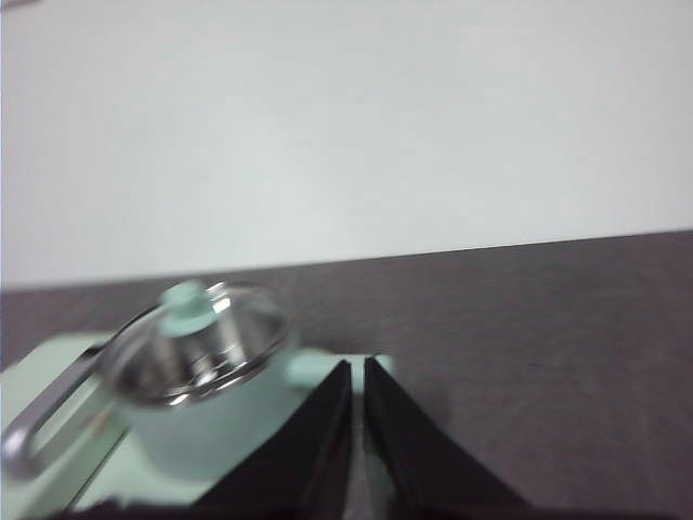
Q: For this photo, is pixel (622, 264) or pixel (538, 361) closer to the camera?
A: Pixel (538, 361).
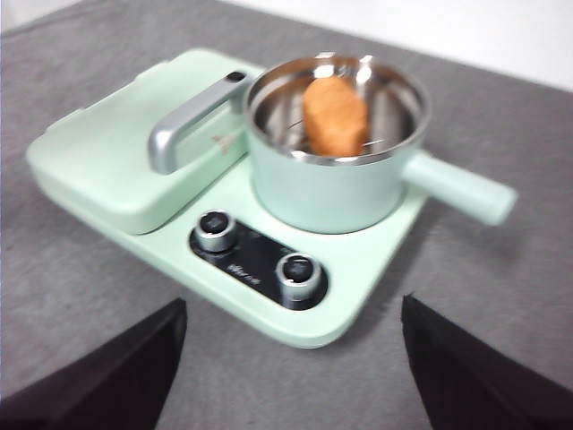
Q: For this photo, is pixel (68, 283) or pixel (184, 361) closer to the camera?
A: Pixel (184, 361).
